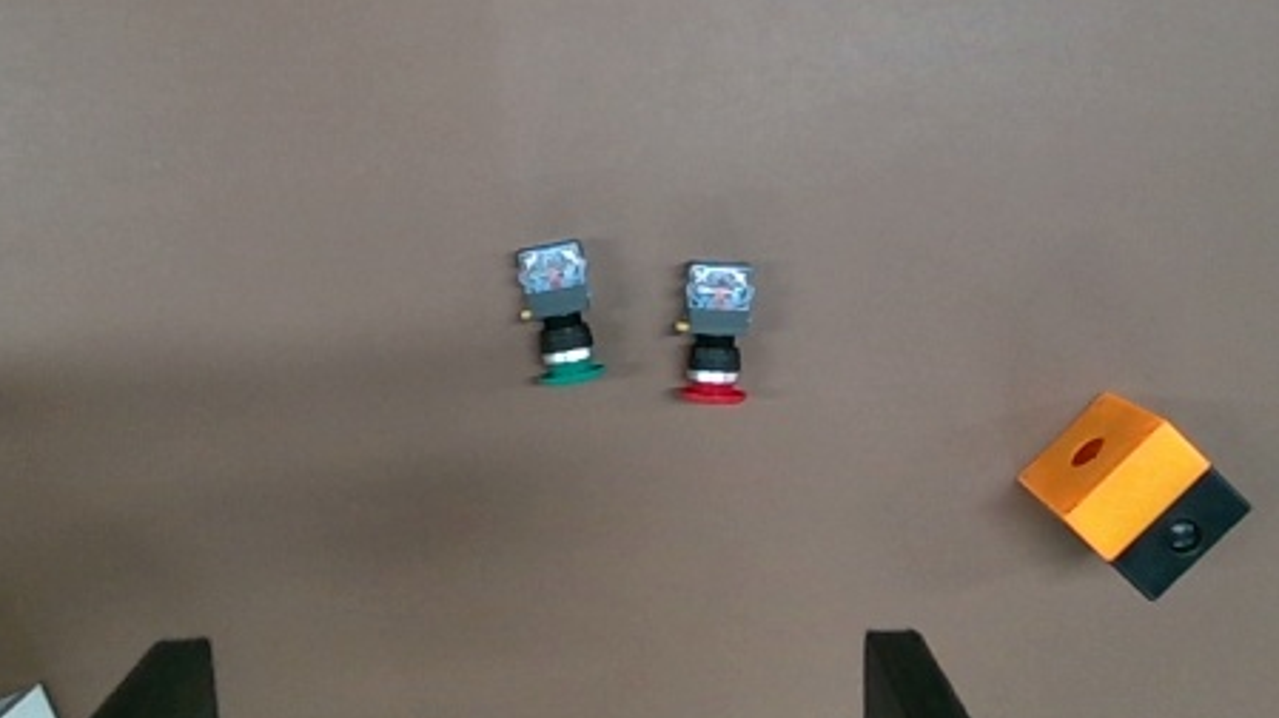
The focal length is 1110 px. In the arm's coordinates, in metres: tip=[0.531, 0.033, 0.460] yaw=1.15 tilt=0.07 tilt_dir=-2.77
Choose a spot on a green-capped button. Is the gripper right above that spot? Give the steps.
Green-capped button: at (556, 317)
Where the gripper would land: (628, 301)
Gap right in the picture ≈ -0.039 m
Gap up in the picture ≈ -0.005 m
Picture right, in the arm's axes = (cos(yaw), sin(yaw)) = (cos(1.15), sin(1.15)) = (0.408, 0.913)
Picture up, in the arm's axes = (-sin(yaw), cos(yaw)) = (-0.913, 0.408)
Move = gap right × picture right + gap up × picture up = -0.039 × (0.408, 0.913) + (-0.005) × (-0.913, 0.408) = (-0.011, -0.038) m
New position = tip + move = (0.531, 0.033) + (-0.011, -0.038) = (0.520, -0.005) m
Length of the move = √((-0.011)² + (-0.038)²) = 0.040 m
Lined up (within 0.02 m)? 0.040 ≥ 0.02, so no
